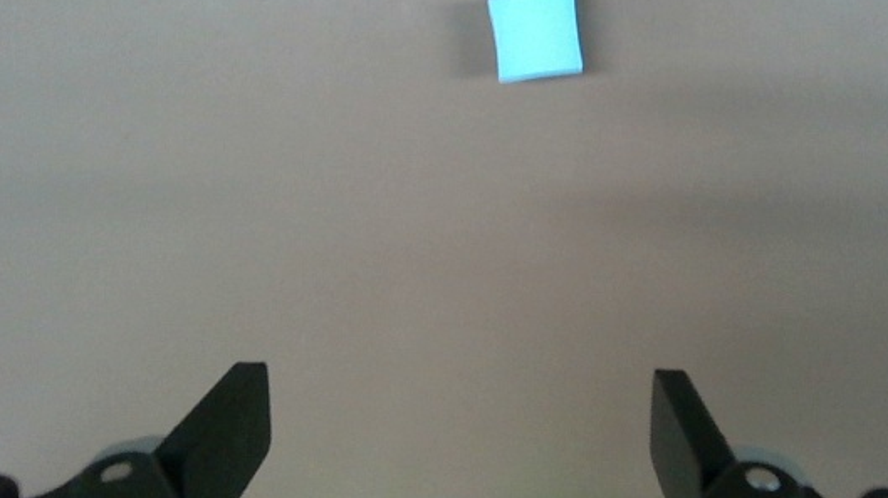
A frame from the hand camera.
[request] Say the depth of the blue block near (x=534, y=32). Round it. Write numbers in words.
[reply] Forty-seven centimetres.
